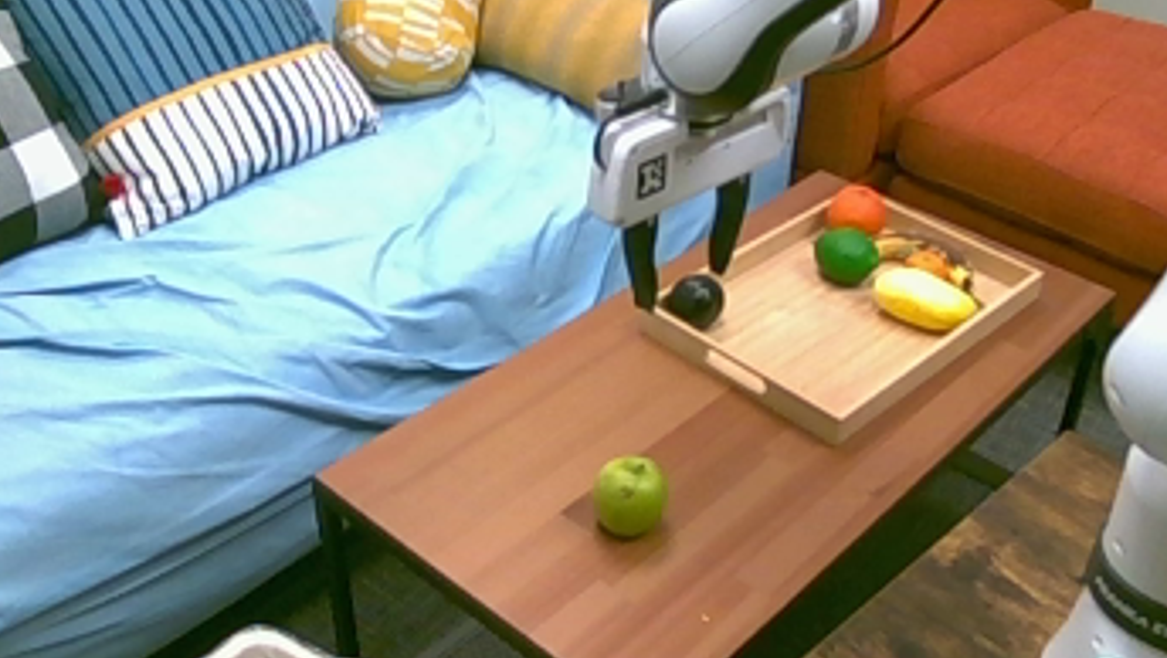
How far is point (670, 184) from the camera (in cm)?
104.5
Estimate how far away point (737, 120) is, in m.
1.075
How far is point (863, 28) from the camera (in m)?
0.934
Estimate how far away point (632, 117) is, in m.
1.006
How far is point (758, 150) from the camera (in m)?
1.106
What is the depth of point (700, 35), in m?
0.856
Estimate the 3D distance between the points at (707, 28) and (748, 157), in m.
0.259
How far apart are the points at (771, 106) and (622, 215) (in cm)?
17.1
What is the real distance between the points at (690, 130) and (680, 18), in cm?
17.7
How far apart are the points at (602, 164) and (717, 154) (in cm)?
11.1
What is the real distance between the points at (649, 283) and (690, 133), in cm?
13.0
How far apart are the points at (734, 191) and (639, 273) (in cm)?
10.7
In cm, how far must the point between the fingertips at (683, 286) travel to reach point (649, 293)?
5.2
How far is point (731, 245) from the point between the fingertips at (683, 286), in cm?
5.4
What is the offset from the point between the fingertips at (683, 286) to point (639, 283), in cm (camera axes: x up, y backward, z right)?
0.2, 3.8, -3.9
